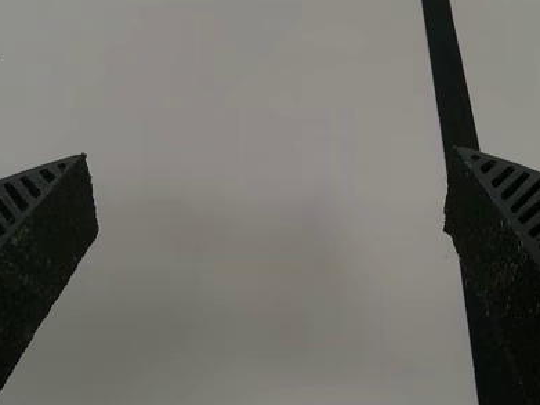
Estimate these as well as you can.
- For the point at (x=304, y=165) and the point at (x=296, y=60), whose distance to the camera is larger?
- The point at (x=296, y=60)
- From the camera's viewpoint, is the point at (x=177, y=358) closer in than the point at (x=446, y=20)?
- Yes
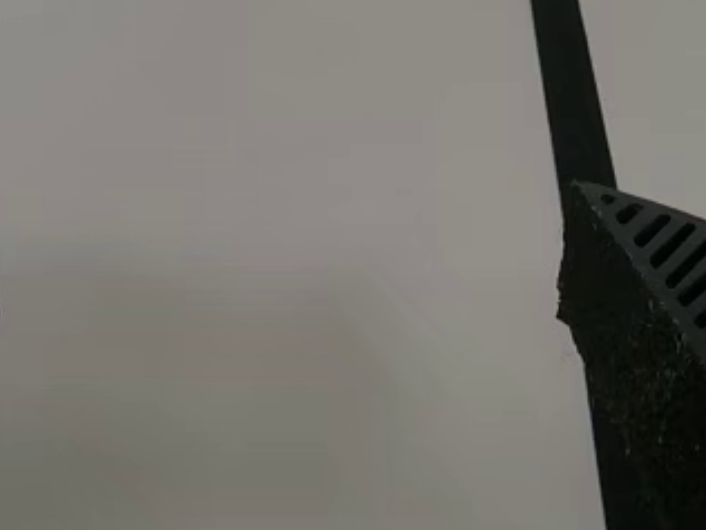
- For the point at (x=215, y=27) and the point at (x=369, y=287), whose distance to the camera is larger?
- The point at (x=215, y=27)
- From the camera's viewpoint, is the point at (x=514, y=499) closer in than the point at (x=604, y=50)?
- Yes
